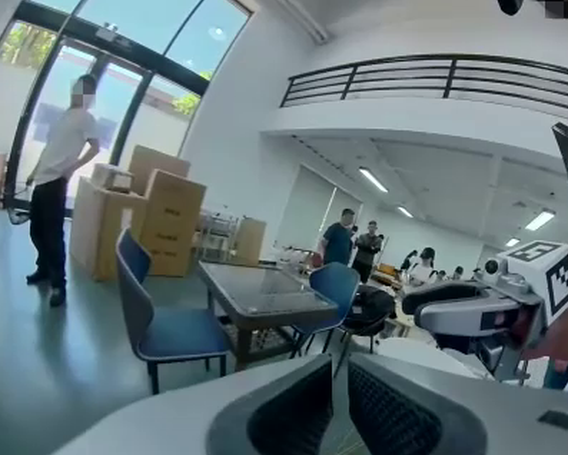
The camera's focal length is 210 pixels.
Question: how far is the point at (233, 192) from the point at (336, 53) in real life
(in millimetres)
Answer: Straight line: 3389 millimetres.

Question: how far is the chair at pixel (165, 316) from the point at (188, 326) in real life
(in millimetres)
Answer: Straight line: 133 millimetres.

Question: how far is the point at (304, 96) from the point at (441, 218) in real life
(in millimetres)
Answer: Straight line: 4348 millimetres.

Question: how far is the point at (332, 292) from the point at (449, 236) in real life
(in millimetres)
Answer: Straight line: 4817 millimetres.

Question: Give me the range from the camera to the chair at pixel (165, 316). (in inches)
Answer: About 40.4 inches.

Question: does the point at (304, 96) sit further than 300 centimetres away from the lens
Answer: yes

